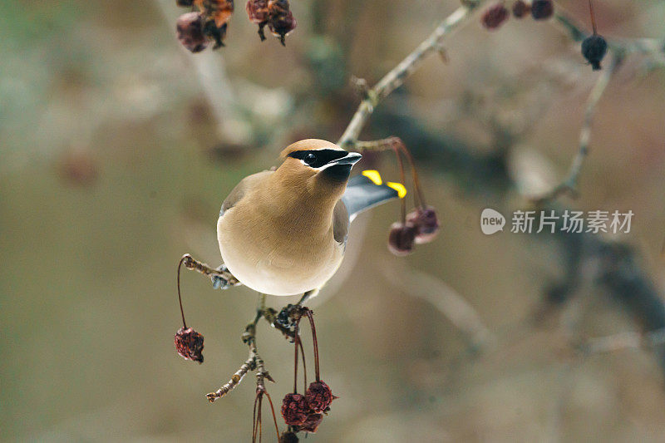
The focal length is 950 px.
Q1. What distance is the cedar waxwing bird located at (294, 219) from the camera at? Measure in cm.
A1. 34.0 centimetres

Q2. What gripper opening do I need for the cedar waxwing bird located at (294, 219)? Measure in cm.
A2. 4.5 centimetres

